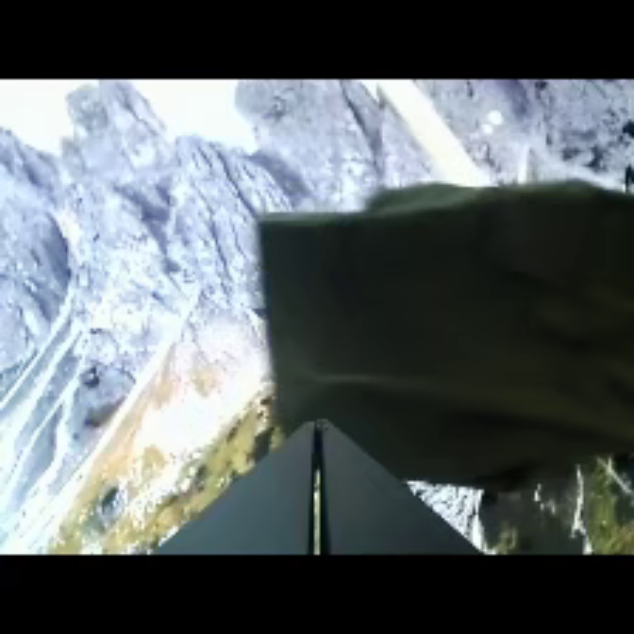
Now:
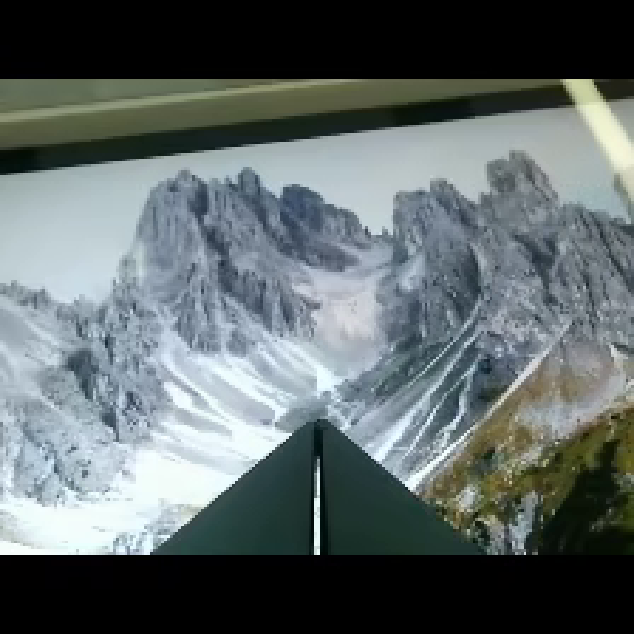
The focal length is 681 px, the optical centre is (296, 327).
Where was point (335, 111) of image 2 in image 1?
out of view
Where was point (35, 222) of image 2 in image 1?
out of view
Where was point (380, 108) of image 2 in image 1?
out of view
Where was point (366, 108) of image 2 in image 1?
out of view
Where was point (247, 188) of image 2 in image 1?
out of view
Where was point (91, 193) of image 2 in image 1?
out of view
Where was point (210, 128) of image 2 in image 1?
out of view
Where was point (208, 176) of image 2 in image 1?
out of view
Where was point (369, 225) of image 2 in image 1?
out of view
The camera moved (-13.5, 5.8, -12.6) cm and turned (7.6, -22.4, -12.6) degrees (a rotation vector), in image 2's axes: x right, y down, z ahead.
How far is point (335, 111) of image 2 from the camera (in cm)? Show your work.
In image 1: out of view, so can't triangulate
Estimated depth ≈ 94.1 cm
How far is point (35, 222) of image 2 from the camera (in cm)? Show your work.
In image 1: out of view, so can't triangulate
Estimated depth ≈ 85.7 cm
